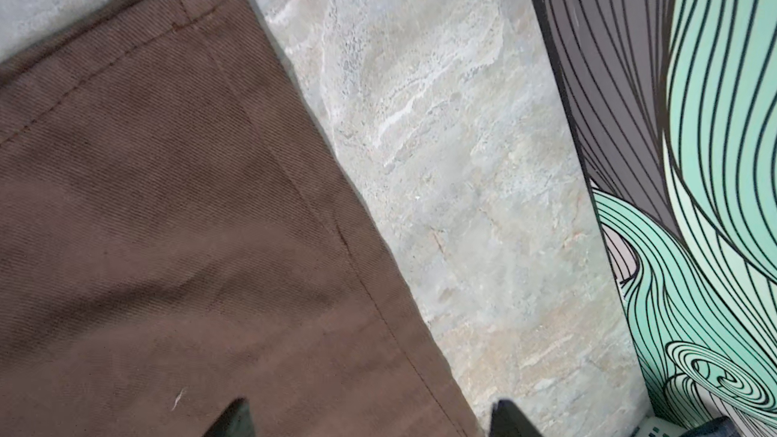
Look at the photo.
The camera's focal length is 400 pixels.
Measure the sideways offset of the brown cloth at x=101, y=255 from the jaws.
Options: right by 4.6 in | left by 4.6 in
left by 4.6 in
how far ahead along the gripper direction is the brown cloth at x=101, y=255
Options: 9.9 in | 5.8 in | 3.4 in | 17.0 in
3.4 in
